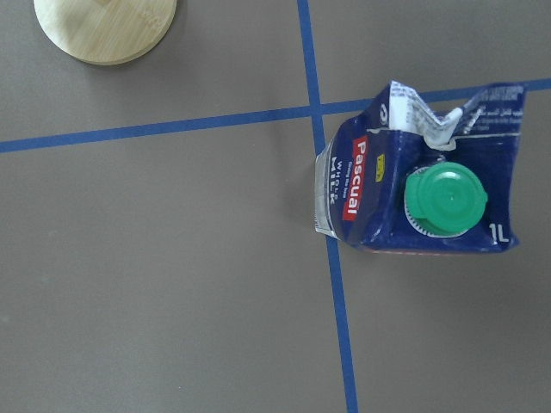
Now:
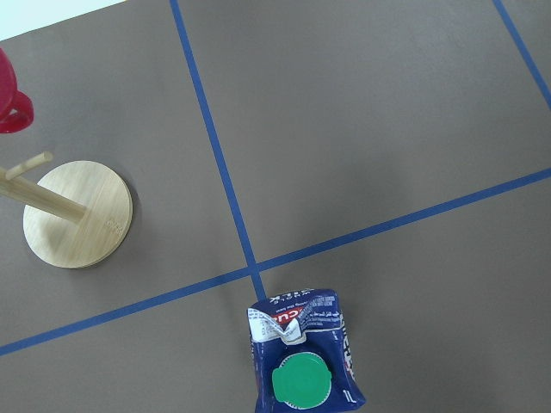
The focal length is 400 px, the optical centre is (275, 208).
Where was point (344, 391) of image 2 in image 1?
[492, 226]
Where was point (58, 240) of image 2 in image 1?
[78, 23]
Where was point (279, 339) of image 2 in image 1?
[421, 138]
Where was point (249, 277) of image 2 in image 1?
[309, 118]
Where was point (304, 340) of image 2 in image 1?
[453, 147]
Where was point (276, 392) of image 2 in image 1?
[408, 204]
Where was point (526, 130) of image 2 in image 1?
out of view
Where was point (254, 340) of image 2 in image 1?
[392, 128]
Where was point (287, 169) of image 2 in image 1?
out of view
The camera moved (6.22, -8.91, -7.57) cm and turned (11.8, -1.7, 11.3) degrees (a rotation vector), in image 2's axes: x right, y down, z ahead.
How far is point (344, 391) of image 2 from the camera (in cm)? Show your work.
In image 1: (492, 226)
Lens distortion: small
Without the rotation = (492, 226) rotated by (-11.8, 1.7, -11.3) degrees = (520, 265)
Shift in x = 520 − 344 = 176 px
Pixels from centre = 520 − 275 = 245 px
Depth = (focal length × move right − pixels from centre × move ahead) ÷ shift = (400 × 6.22 − 245 × (-7.57)) ÷ 176 = (2488 − (-1854.65)) ÷ 176 = 4342.65 ÷ 176 = 24.7 cm
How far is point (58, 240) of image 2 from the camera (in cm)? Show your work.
In image 1: (78, 23)
Lens distortion: small
Without the rotation = (78, 23) rotated by (-11.8, 1.7, -11.3) degrees = (81, 154)
Shift in y = 154 − 240 = -86 px
Pixels from centre = 154 − 208 = -54 px
Depth = (focal length × move down − pixels from centre × move ahead) ÷ shift = (400 × (-8.91) − (-54) × (-7.57)) ÷ (-86) = (-3564 − 408.78) ÷ (-86) = -3972.78 ÷ (-86) = 46.2 cm
